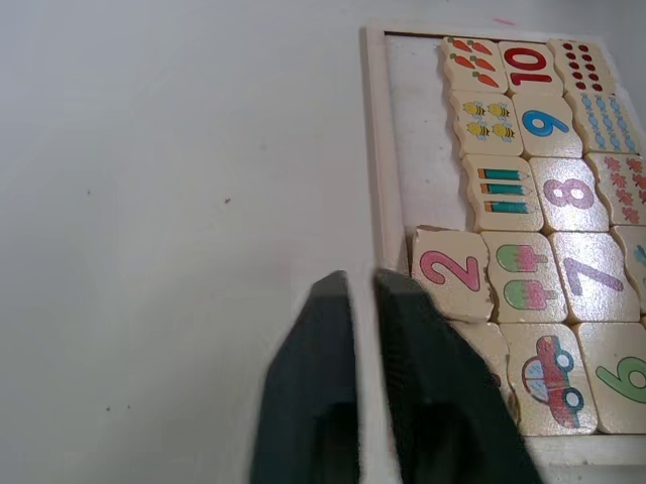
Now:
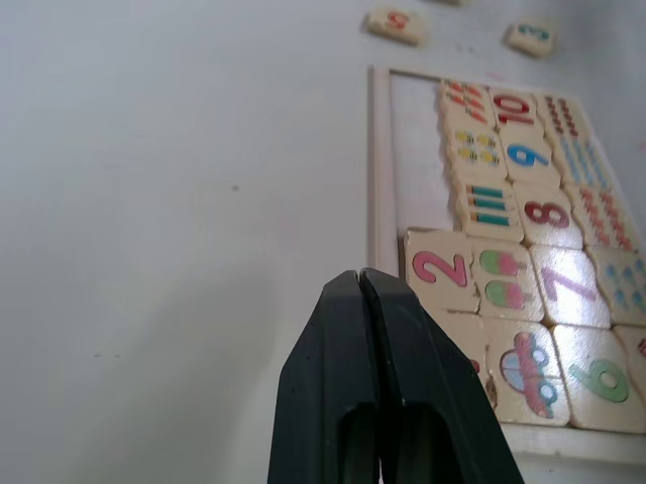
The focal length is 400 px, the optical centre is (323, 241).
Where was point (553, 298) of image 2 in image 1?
[577, 293]
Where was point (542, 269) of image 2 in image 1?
[564, 260]
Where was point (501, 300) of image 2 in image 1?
[521, 302]
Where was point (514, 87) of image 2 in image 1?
[527, 36]
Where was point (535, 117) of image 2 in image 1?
[553, 72]
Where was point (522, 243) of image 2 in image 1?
[542, 232]
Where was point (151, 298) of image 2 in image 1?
[153, 340]
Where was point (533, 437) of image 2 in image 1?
[559, 448]
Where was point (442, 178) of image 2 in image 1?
[451, 162]
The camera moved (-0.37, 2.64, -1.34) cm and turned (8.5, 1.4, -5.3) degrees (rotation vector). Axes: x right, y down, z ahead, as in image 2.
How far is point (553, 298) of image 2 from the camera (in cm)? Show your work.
In image 1: (577, 293)
Lens distortion: small
Without the rotation = (577, 293) rotated by (-8.5, -1.4, 5.3) degrees = (563, 377)
Disparity in y = 377 - 298 = 79 px
Pixels from centre = 377 - 241 = 136 px
Depth = (focal length * move down - pixels from centre * move ahead) / disparity = (400 * 2.64 - 136 * (-1.34)) / 79 = (1056 - (-182.24)) / 79 = 1238.24 / 79 = 15.7 cm
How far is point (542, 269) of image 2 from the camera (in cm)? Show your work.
In image 1: (564, 260)
Lens distortion: small
Without the rotation = (564, 260) rotated by (-8.5, -1.4, 5.3) degrees = (551, 342)
Disparity in y = 342 - 269 = 73 px
Pixels from centre = 342 - 241 = 101 px
Depth = (focal length * move down - pixels from centre * move ahead) / disparity = (400 * 2.64 - 101 * (-1.34)) / 73 = (1056 - (-135.34)) / 73 = 1191.34 / 73 = 16.3 cm
